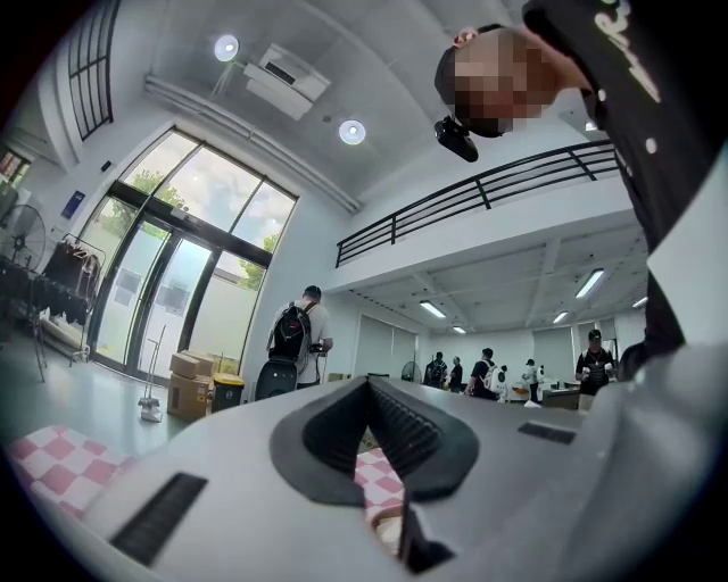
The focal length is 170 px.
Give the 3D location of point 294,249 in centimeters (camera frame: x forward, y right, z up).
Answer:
(327.3, -143.1, 86.2)

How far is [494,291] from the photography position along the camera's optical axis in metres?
3.048

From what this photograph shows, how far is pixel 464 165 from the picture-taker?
228.8 cm

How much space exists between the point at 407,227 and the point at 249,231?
9.688 ft

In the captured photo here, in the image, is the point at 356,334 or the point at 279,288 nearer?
the point at 279,288

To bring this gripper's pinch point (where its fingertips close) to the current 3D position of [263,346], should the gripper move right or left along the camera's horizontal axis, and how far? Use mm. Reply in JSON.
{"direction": "left", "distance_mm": 1698}

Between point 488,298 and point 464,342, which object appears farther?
point 464,342

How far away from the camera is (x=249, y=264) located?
110.72 inches

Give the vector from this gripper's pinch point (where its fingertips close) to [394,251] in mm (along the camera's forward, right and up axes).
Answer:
(2409, 433, 660)

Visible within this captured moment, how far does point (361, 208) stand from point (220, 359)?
14.443ft

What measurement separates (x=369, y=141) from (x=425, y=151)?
4.931 feet

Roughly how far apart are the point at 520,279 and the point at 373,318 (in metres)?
3.515

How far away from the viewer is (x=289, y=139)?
10.396 feet

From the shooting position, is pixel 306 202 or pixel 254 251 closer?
pixel 254 251

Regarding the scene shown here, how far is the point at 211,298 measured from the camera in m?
2.254

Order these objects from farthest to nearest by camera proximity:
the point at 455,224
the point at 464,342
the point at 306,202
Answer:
the point at 464,342 > the point at 306,202 > the point at 455,224

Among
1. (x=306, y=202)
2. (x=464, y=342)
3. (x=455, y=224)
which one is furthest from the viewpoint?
(x=464, y=342)

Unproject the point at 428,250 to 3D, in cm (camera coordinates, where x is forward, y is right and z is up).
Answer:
(211.5, 82.2, 53.8)

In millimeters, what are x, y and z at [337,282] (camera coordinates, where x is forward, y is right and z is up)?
(3326, -539, 187)

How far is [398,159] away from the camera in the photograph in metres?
3.396

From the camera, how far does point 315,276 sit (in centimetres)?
352.1

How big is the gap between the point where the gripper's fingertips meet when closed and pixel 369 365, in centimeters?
457.9

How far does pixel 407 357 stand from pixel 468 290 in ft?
11.860

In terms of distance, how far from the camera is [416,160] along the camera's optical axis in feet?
9.710

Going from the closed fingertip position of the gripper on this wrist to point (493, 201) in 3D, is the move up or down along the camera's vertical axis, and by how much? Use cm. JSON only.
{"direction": "up", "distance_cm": 124.2}

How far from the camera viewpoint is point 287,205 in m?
3.530

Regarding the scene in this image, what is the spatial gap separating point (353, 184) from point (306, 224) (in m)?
2.073
